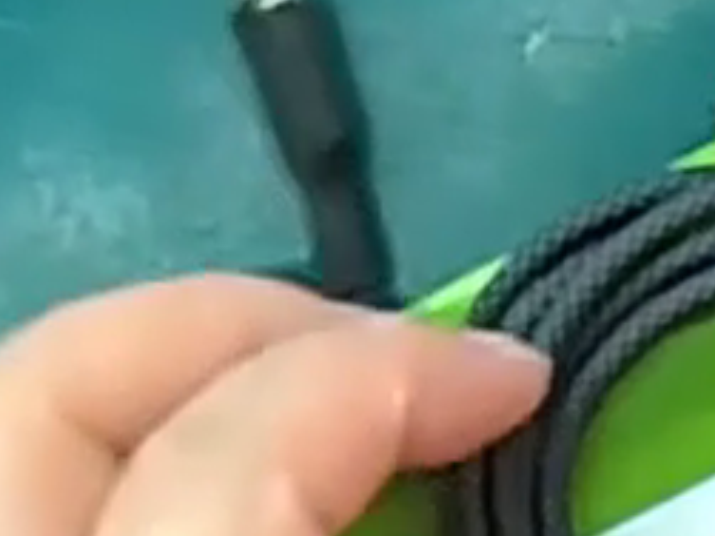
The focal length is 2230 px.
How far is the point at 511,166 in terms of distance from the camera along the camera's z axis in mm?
251

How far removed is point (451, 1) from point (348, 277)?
33 millimetres

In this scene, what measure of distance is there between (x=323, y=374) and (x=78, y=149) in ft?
0.212

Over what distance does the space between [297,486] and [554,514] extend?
49mm

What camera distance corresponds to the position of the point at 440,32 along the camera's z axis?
9.85 inches

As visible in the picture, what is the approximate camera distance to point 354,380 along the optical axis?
204 mm

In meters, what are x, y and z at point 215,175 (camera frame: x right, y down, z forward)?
(-0.016, -0.010, 0.253)

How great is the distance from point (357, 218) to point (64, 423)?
0.049m

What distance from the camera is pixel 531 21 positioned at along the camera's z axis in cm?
24.9

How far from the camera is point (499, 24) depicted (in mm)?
249

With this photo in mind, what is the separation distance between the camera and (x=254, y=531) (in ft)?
0.630

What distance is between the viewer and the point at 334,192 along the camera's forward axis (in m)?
0.242

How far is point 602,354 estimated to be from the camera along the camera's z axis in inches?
9.07

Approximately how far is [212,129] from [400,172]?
0.86 inches

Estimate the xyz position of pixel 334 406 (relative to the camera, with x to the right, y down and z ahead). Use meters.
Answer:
(-0.002, 0.012, 0.201)

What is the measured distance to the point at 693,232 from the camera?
0.747 feet

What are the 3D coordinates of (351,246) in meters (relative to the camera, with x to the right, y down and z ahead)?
(-0.001, -0.002, 0.244)
